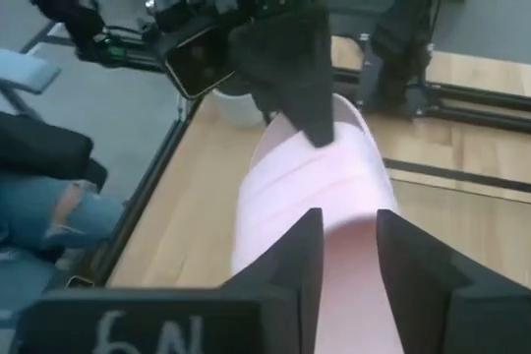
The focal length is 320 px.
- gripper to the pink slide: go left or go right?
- left
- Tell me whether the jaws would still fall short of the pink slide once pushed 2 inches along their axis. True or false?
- true
